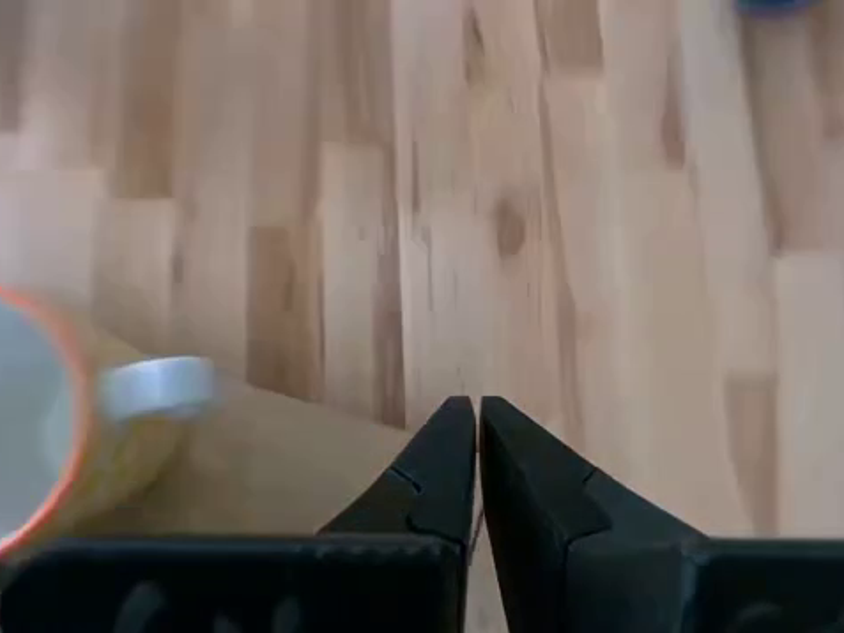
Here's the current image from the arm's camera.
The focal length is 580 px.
distance from camera to the handle ... 18.1 cm
the handle width (real) ... 1.8 cm
distance from camera to the tan mug ... 17.4 cm
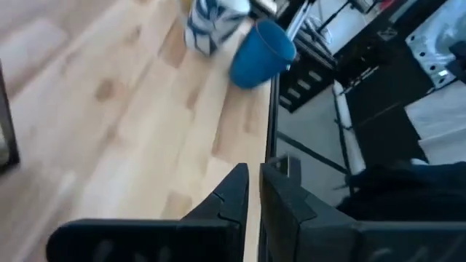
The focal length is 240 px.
distance from camera to the blue mug near [266, 53] ... 36.7 cm
the blue mug near [266, 53] width (real) ... 8.0 cm
distance from camera to the leaf-patterned white mug near [217, 15] ... 35.3 cm
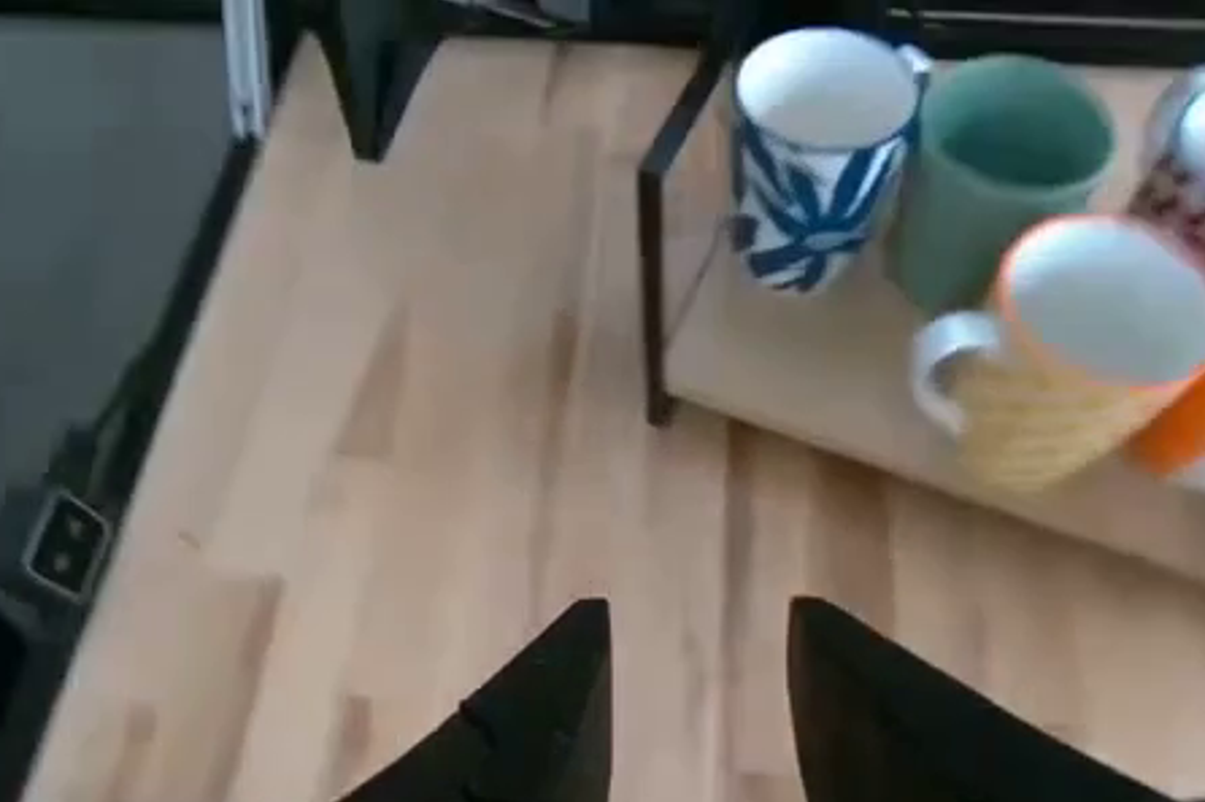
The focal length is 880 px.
distance from camera to the handle near [963, 333] ... 34.4 cm
the yellow-dotted mug near [1100, 336] width (real) ... 8.0 cm
distance from camera to the blue-rimmed white mug near [830, 87] ... 40.1 cm
